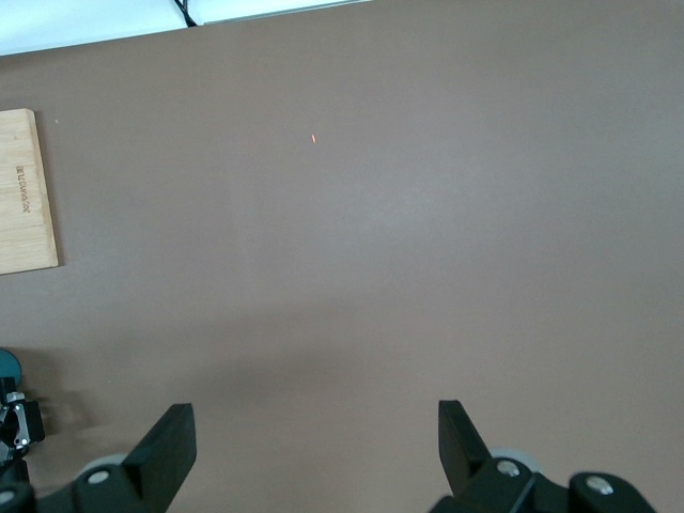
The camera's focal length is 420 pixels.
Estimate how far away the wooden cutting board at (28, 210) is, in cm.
62.6
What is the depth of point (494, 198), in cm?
61.9
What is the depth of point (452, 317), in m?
0.62
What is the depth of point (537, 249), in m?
0.62
